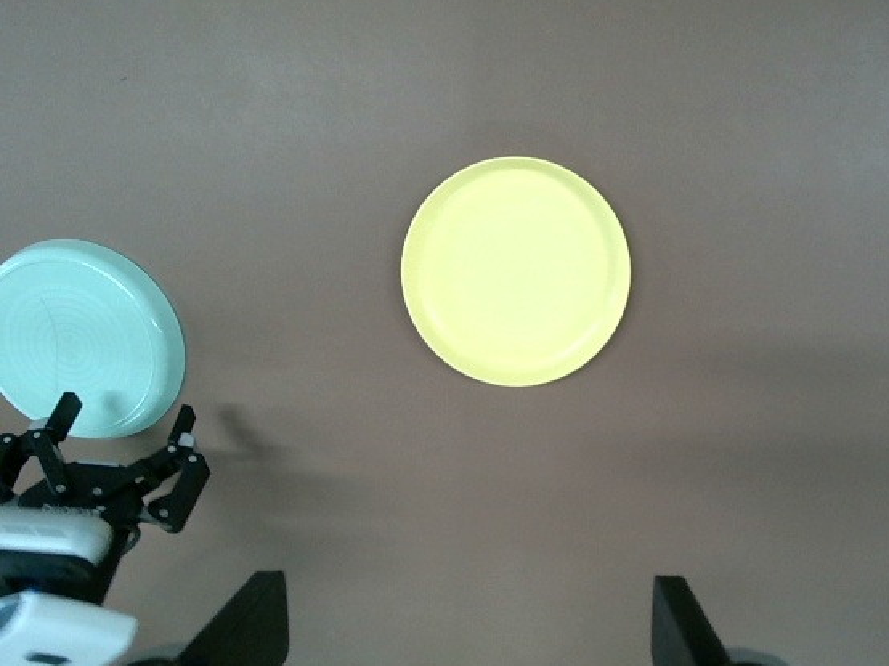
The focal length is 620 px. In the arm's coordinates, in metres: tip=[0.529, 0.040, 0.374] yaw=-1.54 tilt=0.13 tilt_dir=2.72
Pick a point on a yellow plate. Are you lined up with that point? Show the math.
Yellow plate: pixel (515, 273)
Going straight down, the gripper lands at: (525, 332)
Error right in the picture ≈ -0.007 m
Error up in the picture ≈ 0.049 m
Picture right, in the arm's axes = (cos(yaw), sin(yaw)) = (cos(-1.54), sin(-1.54)) = (0.031, -1.000)
Picture up, in the arm's axes = (-sin(yaw), cos(yaw)) = (1.000, 0.031)
Move = error right × picture right + error up × picture up = -0.007 × (0.031, -1.000) + 0.049 × (1.000, 0.031) = (0.049, 0.009) m
New position = tip + move = (0.529, 0.040) + (0.049, 0.009) = (0.578, 0.049) m
Length of the move = √(0.049² + 0.009²) = 0.050 m
Lined up (within 0.02 m)? 0.050 ≥ 0.02, so no
